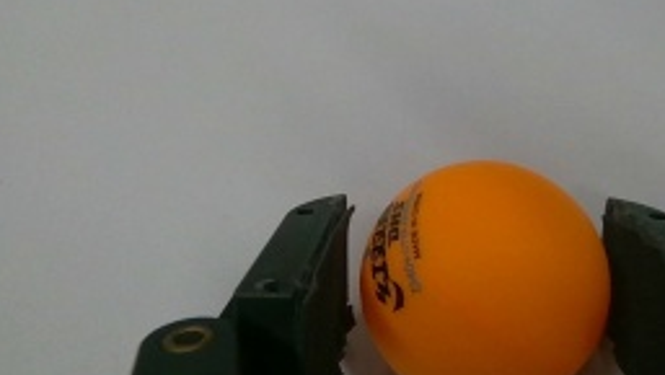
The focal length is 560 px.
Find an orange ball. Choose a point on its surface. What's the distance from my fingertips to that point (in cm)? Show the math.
Where the fingertips would meet: at (462, 229), depth ≈ 11.2 cm
Orange ball: at (485, 267), depth ≈ 7.0 cm
Ahead = object depth - fingertip depth = 7.0 - 11.2 = -4.2 cm
Right of the fingertips ≈ -0.1 cm
Down from the fingertips ≈ 0.2 cm
Total distance = sqrt(ahead^2 + right^2 + down^2) = sqrt((-4.2)^2 + (-0.1)^2 + 0.2^2) = 4.2 cm
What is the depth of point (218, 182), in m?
0.13
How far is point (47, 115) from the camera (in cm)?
13.9
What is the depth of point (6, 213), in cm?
12.6
